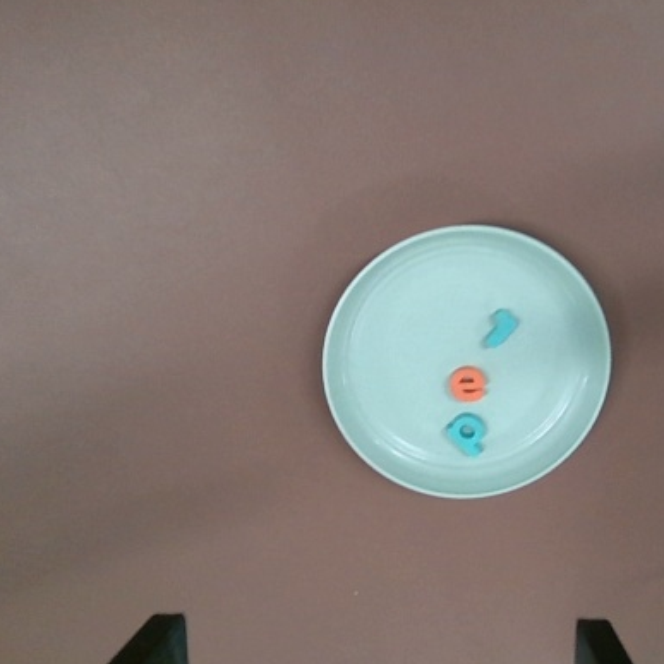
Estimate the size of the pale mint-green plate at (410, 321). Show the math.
Physical size ≈ 19.7 cm
Opposite edges: (323, 361), (609, 361)
Size in the image = 609 - 323 = 286 px
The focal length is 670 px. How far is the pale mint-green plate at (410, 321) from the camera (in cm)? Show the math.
Depth = focal length × physical size / size in the image = 670 × 19.7 / 286 = 46.2 cm
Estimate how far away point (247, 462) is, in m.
0.508
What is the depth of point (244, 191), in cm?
43.7
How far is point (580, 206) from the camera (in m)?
0.442
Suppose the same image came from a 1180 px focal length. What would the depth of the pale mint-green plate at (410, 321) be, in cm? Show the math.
Depth = focal length × physical size / size in the image = 1180 × 19.7 / 286 = 81.3 cm
